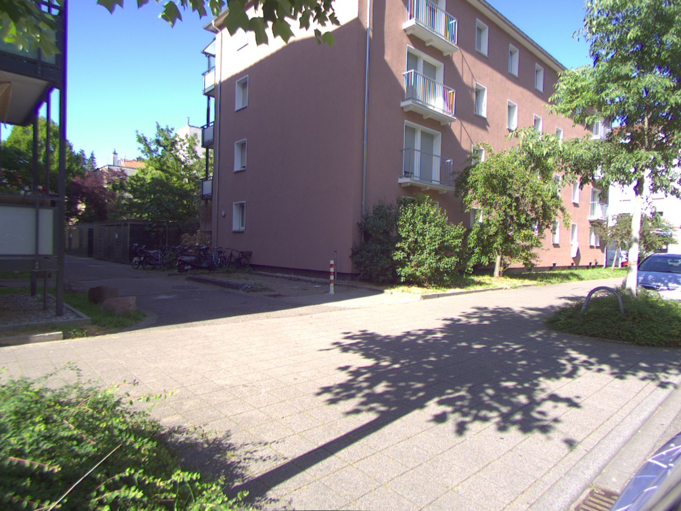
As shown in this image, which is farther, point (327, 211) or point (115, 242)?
point (115, 242)

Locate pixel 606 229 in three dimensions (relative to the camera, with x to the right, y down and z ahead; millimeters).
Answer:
(17860, -1684, 29217)

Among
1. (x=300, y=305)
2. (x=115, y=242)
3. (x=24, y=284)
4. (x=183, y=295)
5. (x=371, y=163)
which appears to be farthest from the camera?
(x=115, y=242)

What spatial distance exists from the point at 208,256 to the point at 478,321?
1265 centimetres

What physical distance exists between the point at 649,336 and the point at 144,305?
945 centimetres

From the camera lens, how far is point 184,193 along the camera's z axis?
26389 millimetres

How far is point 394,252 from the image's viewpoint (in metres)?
12.8

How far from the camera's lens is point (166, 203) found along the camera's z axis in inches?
913

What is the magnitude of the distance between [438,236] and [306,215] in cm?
550

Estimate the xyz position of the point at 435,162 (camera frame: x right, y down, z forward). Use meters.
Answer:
(3.99, -3.78, 17.92)

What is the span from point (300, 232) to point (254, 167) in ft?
14.3

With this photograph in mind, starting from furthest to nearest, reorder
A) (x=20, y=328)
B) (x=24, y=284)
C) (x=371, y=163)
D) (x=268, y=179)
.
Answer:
(x=268, y=179) > (x=371, y=163) > (x=24, y=284) > (x=20, y=328)

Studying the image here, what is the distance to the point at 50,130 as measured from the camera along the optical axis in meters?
6.55

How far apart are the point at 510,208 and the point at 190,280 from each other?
11964mm

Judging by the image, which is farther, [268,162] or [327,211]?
[268,162]

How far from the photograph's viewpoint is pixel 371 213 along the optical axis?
48.8 ft

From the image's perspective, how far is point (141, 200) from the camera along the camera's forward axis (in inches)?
1126

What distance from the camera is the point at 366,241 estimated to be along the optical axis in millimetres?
14558

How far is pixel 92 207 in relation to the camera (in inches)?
1592

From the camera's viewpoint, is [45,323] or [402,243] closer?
[45,323]

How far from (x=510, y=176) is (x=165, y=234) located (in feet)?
60.3

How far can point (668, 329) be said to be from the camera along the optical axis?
23.4 ft

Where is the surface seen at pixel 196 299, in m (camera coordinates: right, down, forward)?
(-3.50, 1.02, 10.14)
